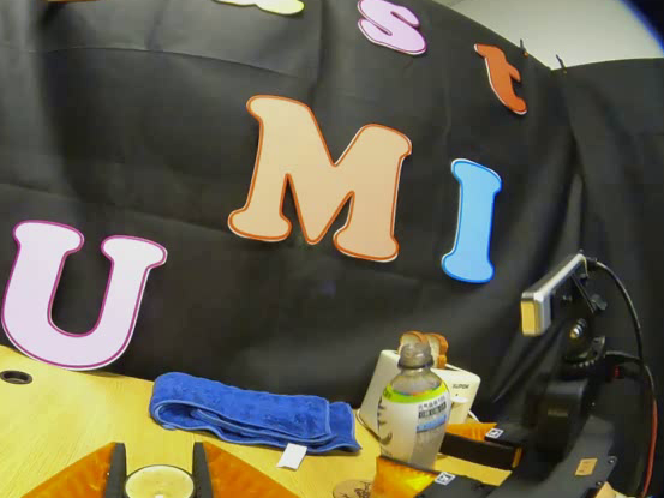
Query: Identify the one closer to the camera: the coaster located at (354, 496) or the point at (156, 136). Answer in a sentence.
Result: Of the coaster located at (354, 496) and the point at (156, 136), the one in front from the camera's view is the coaster located at (354, 496).
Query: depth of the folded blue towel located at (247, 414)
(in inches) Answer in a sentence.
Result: The camera sees the folded blue towel located at (247, 414) at a depth of 20.5 inches.
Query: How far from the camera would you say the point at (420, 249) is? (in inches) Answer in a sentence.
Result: The point at (420, 249) lies at roughly 31.8 inches from the camera.
